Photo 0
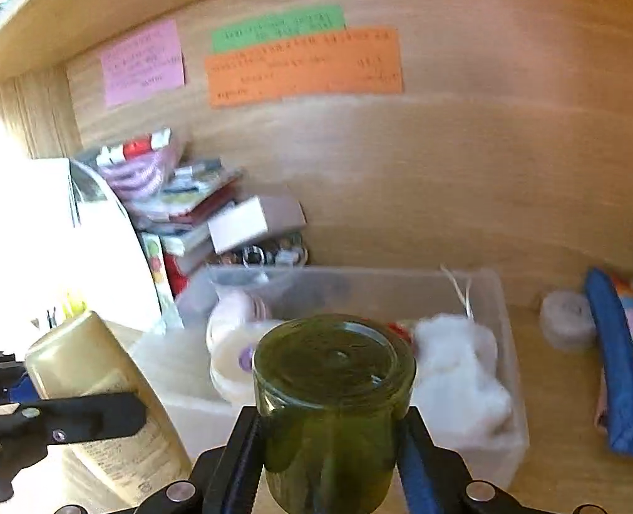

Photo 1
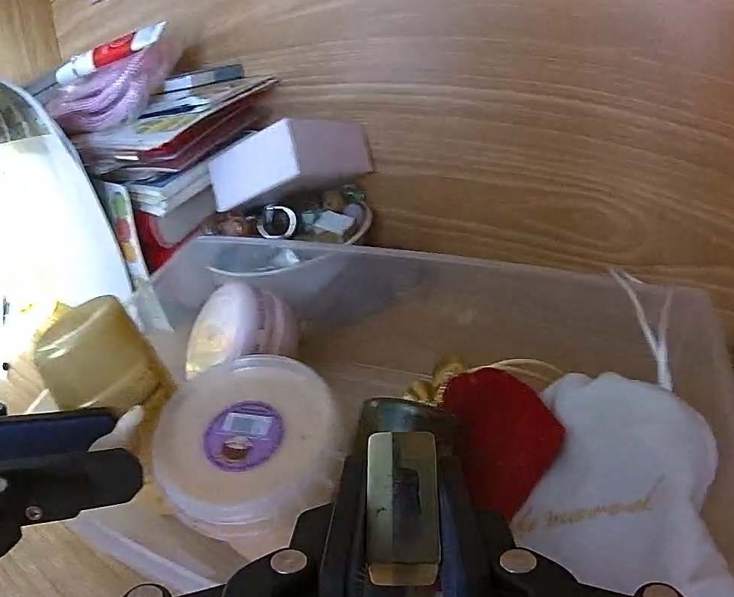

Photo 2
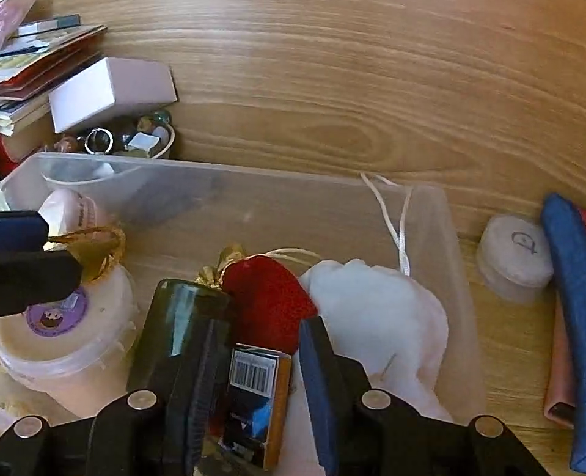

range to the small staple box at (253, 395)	0.137 m
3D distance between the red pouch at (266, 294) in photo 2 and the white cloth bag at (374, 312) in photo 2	0.052 m
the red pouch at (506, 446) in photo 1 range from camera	0.143 m
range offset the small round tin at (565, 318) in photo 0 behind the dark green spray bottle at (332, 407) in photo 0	0.216 m
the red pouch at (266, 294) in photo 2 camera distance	0.160 m
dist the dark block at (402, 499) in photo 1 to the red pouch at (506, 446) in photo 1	0.062 m
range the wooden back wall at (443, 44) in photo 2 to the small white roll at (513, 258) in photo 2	0.150 m
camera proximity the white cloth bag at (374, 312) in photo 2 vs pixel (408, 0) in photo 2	the white cloth bag at (374, 312) in photo 2
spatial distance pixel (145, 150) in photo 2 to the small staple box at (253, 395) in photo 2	0.185 m
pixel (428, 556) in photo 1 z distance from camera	0.084 m
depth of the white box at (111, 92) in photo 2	0.208 m
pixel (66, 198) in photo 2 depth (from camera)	0.187 m
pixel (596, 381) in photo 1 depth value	0.139 m
